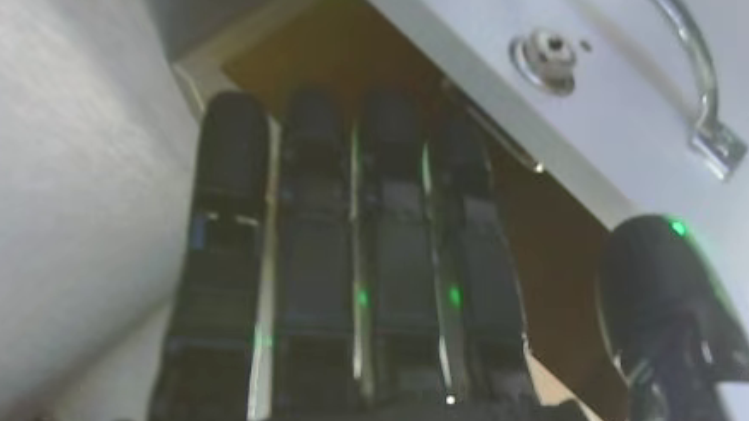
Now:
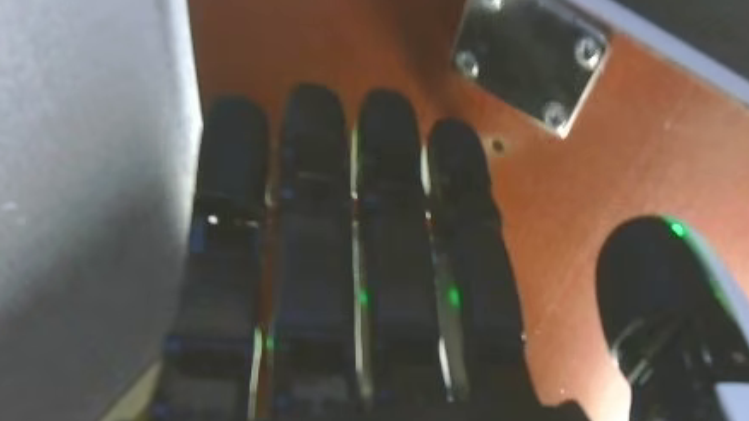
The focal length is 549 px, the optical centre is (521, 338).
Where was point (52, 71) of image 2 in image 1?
out of view
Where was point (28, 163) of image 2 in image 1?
out of view
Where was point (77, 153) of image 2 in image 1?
out of view
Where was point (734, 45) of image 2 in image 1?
out of view
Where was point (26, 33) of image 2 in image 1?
out of view
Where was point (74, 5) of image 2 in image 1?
out of view
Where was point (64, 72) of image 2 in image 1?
out of view
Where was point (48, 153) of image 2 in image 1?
out of view
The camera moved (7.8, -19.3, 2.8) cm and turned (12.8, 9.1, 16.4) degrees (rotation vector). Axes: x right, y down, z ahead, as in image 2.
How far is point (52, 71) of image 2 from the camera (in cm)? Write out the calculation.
Match in image 1: out of view, so can't triangulate
Depth by eye ~ 15.7 cm
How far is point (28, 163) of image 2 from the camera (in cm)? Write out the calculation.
Match in image 1: out of view, so can't triangulate
Depth by eye ~ 16.7 cm
